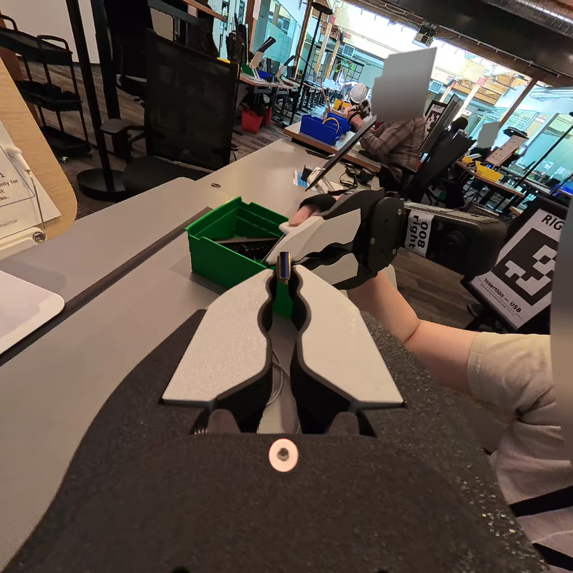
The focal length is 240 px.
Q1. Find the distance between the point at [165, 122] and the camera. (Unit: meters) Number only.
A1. 1.34

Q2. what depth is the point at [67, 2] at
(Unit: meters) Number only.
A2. 1.17

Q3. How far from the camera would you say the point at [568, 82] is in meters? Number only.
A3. 4.42

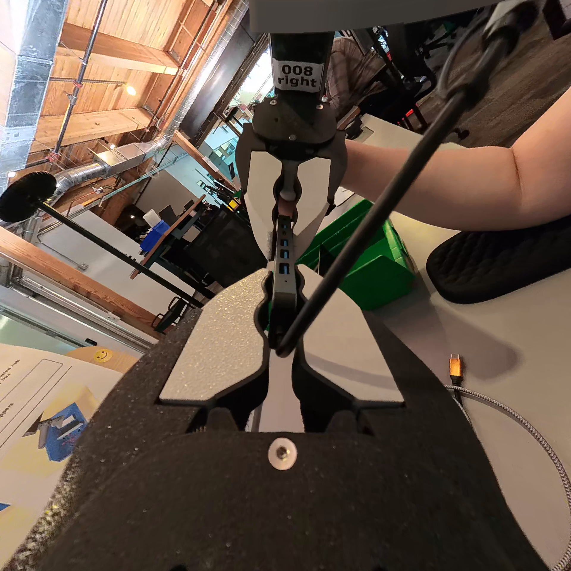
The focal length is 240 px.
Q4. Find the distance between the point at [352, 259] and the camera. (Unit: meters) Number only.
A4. 0.06

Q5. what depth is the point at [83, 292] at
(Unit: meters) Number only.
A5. 2.54

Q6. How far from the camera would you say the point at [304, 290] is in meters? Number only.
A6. 0.11

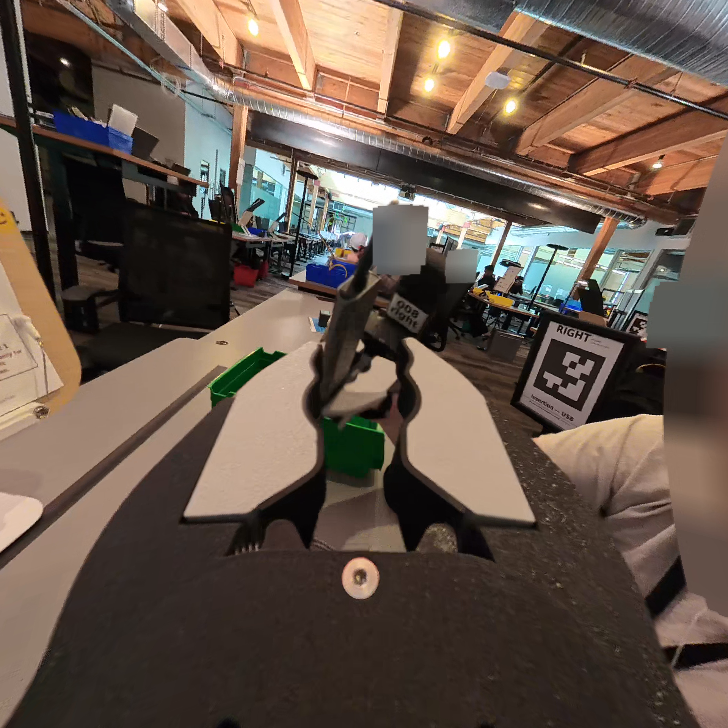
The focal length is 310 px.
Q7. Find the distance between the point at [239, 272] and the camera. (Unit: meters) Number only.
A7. 4.57

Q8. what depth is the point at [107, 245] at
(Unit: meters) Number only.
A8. 2.32

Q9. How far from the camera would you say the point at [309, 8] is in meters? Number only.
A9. 3.71

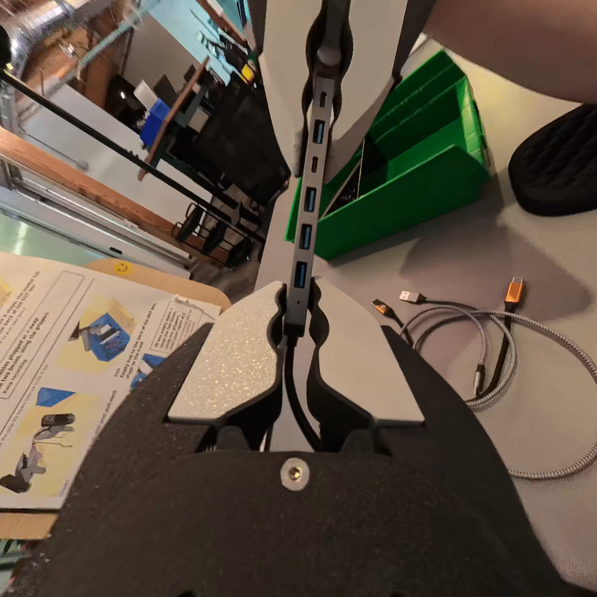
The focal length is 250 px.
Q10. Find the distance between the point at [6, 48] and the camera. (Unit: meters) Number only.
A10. 1.30

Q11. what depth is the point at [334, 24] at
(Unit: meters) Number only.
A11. 0.14

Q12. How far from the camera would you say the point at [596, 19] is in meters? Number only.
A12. 0.18

